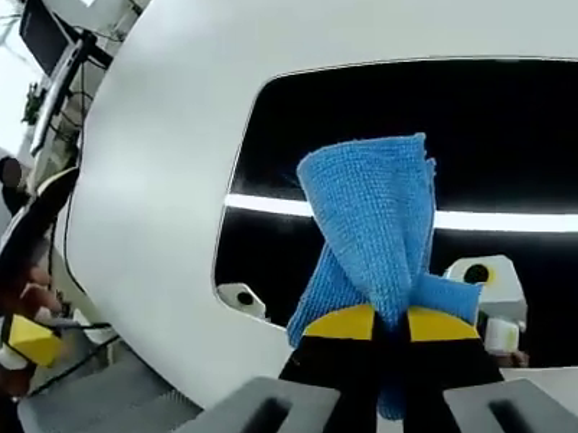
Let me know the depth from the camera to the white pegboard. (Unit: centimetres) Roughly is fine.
not in this picture

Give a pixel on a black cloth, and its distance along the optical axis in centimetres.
no black cloth in this image

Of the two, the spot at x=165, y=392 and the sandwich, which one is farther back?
not visible

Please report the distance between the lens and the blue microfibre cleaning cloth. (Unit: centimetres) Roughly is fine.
approximately 10 centimeters

